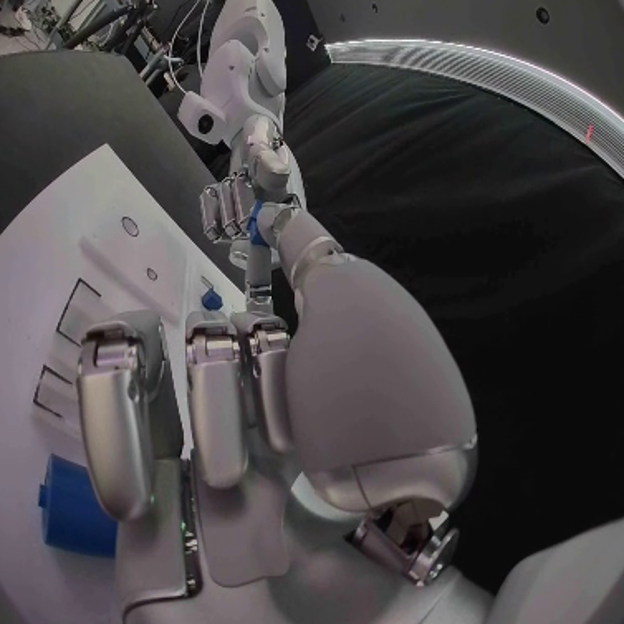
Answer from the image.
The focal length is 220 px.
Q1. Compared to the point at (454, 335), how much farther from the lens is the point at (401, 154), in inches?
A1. approx. 16.6 inches

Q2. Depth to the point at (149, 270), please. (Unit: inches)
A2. approx. 7.3 inches

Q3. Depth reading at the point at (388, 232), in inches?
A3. approx. 32.2 inches

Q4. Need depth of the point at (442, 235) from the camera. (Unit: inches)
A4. approx. 27.6 inches

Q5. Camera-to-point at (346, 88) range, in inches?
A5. approx. 65.1 inches

